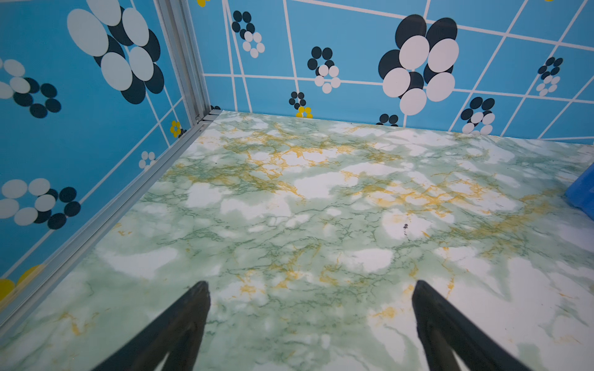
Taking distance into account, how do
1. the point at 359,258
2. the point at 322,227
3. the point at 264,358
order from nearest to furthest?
the point at 264,358, the point at 359,258, the point at 322,227

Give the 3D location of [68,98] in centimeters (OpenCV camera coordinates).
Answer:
(-26.9, -7.9, 23.4)

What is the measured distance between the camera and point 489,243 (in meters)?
0.234

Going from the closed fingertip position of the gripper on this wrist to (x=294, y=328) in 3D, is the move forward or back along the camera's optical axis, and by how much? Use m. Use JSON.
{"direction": "forward", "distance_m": 0.073}

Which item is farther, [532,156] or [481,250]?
[532,156]

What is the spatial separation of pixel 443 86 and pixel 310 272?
44.7cm

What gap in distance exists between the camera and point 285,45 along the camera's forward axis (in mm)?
399

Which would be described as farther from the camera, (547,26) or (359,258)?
(547,26)

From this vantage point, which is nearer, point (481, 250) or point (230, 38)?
point (481, 250)

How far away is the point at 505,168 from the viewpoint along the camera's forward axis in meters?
0.347

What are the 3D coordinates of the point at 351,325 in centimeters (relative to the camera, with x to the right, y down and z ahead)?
(3.6, 11.5, 17.0)

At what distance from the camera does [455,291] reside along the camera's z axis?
194mm

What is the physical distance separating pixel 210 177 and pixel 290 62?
0.268m

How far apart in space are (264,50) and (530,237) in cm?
48.1

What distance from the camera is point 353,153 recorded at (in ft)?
1.166

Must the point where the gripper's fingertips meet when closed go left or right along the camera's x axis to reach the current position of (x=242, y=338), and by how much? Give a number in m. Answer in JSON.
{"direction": "left", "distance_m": 0.049}

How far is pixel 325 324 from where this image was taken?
0.557ft

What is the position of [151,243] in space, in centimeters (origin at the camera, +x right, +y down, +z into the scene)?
(-16.0, 6.7, 21.4)

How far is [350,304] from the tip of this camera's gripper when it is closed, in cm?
11.0

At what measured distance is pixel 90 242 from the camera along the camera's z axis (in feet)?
0.733

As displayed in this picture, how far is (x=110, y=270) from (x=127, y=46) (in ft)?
0.921

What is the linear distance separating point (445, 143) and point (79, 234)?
563mm

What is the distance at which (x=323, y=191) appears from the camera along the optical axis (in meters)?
0.283

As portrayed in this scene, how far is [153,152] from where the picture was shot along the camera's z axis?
36.2cm

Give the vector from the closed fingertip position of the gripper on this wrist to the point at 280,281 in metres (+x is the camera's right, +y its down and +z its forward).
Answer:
(-0.023, 0.042, 0.099)

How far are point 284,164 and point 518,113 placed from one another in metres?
0.527

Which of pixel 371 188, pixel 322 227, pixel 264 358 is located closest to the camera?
pixel 264 358
